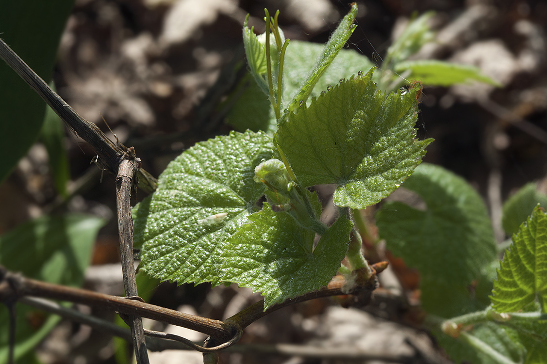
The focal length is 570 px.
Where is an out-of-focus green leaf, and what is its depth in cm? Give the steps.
Location: (442, 240)
Endpoints: (419, 166), (467, 312)
Size in the image = sqrt((467 - 419)^2 + (312 - 166)^2) = 154 px
Physical size ≈ 5.5 cm
Depth = focal length * physical size / size in the image = 570 * 5.5 / 154 = 20.4 cm
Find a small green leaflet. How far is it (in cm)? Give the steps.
Location: (199, 207)
Endpoints: (151, 275), (252, 133)
Size in the image = sqrt((252 - 151)^2 + (275 - 133)^2) = 174 px
Physical size ≈ 4.3 cm
Depth = focal length * physical size / size in the image = 570 * 4.3 / 174 = 14.1 cm
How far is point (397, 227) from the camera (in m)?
0.204
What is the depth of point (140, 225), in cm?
14.1
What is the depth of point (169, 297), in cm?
28.2
